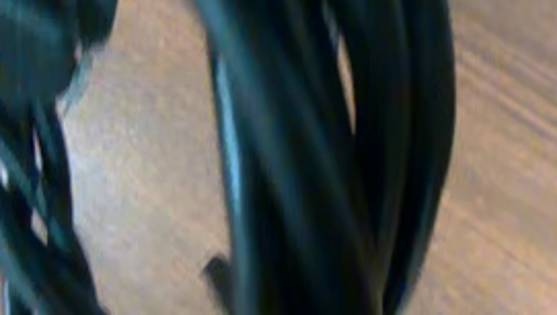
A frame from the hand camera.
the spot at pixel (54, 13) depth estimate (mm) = 107
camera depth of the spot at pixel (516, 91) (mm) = 392
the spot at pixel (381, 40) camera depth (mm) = 86
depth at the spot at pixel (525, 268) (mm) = 359
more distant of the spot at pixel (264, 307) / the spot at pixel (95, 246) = spot at pixel (95, 246)
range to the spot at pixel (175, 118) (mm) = 440
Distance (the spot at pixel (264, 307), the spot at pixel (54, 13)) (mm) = 58
